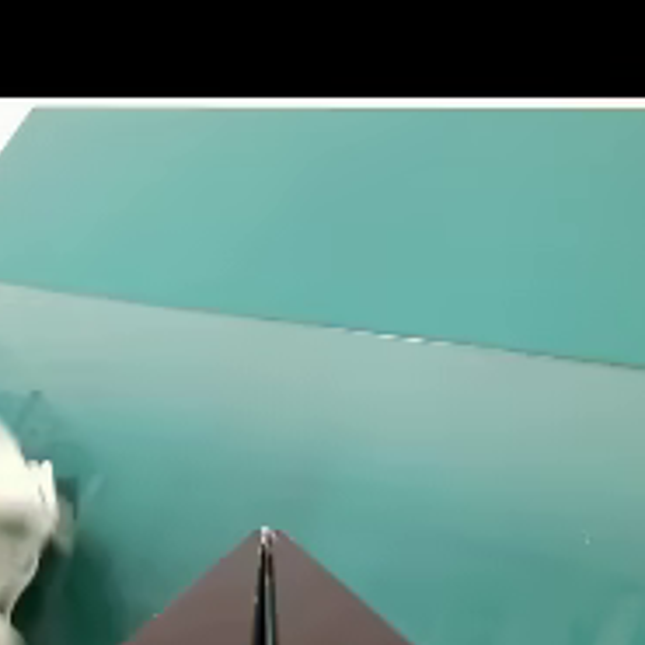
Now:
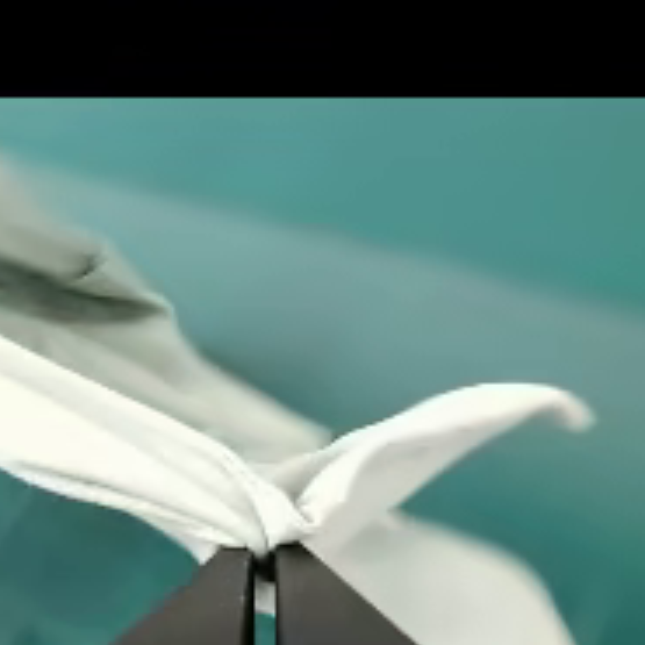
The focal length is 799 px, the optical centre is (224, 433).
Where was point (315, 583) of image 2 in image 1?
on the gripper
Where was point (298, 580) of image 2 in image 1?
on the gripper
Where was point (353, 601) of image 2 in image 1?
on the gripper
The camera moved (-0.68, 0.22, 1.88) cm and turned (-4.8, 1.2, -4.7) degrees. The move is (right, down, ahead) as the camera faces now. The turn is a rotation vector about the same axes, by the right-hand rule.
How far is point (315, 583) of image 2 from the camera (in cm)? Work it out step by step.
Match in image 1: it moves with the camera, so can't triangulate
Depth ~ 13.8 cm
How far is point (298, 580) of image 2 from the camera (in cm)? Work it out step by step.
Match in image 1: it moves with the camera, so can't triangulate
Depth ~ 14.1 cm
